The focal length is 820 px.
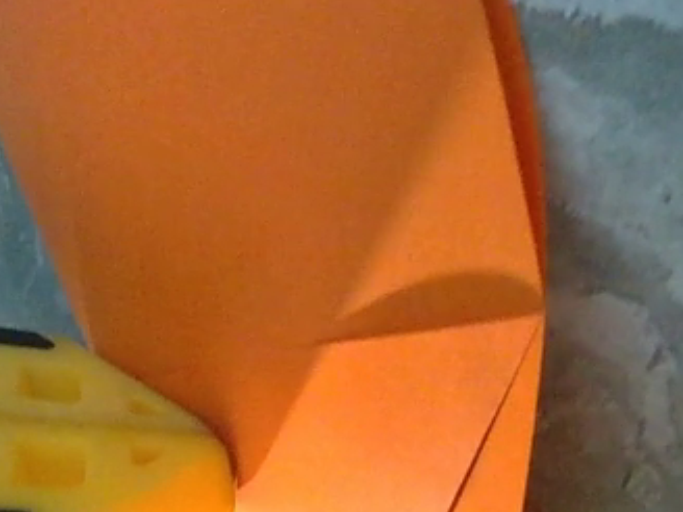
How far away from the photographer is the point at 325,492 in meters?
0.116

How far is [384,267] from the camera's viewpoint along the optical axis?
0.322 feet

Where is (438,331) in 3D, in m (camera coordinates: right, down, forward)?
(0.011, 0.009, 0.096)

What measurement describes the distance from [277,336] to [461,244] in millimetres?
34

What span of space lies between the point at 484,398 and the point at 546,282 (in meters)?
0.017

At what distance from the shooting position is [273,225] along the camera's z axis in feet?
0.356

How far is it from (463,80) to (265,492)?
0.238 feet

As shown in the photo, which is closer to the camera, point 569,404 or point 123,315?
point 569,404

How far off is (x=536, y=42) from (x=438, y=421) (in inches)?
1.80

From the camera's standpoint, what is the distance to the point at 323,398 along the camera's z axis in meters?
0.111

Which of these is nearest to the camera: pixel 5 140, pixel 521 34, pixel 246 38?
pixel 521 34

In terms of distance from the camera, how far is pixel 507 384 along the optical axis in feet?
0.301

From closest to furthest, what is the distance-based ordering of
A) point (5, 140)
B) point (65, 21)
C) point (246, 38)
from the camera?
point (246, 38)
point (65, 21)
point (5, 140)

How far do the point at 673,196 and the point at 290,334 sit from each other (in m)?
0.055

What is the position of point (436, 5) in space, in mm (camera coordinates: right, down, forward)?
(10, -26, 85)

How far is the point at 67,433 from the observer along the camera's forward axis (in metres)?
0.116

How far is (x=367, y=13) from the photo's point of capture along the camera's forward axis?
0.296 feet

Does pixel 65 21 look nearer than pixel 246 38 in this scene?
No

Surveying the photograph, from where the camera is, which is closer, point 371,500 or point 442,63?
point 442,63

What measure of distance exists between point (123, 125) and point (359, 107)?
4.5cm

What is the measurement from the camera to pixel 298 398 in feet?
0.376

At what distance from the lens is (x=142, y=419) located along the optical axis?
125mm

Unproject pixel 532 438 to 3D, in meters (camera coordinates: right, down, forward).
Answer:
(0.021, 0.021, 0.092)
